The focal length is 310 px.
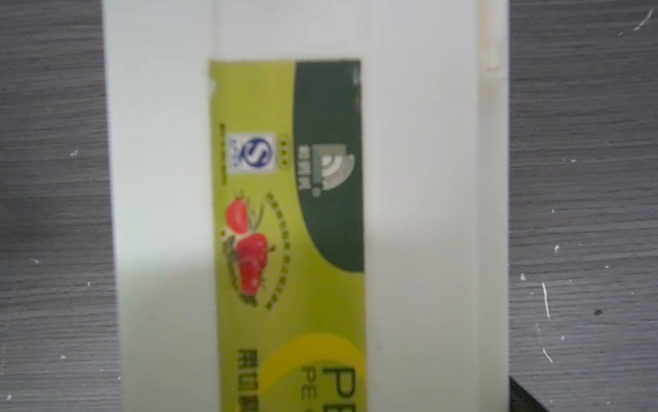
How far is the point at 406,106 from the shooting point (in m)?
0.060

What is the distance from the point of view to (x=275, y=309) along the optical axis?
0.206 feet

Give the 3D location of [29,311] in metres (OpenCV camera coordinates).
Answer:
(-0.157, 0.052, 0.181)

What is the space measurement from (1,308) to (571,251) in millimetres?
295

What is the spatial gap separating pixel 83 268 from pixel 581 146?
0.845 ft

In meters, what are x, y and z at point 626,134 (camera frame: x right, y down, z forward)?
(0.143, -0.032, 0.138)

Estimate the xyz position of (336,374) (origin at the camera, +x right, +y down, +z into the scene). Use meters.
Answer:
(0.002, 0.031, 0.063)

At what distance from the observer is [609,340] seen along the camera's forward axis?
0.469 ft

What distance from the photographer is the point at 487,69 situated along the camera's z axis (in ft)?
0.195

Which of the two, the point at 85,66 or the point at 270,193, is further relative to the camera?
the point at 85,66

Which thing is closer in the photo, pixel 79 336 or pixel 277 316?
pixel 277 316

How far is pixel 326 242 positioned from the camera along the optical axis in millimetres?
62

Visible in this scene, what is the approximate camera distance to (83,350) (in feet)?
0.585

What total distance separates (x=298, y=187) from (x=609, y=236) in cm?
16.4

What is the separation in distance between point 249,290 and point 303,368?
0.059ft

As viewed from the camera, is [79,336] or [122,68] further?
[79,336]

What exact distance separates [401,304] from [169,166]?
51 millimetres

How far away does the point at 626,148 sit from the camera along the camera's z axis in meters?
0.138

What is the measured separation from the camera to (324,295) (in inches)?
2.45

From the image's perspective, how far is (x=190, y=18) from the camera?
6.2 cm

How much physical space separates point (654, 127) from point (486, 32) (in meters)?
0.147
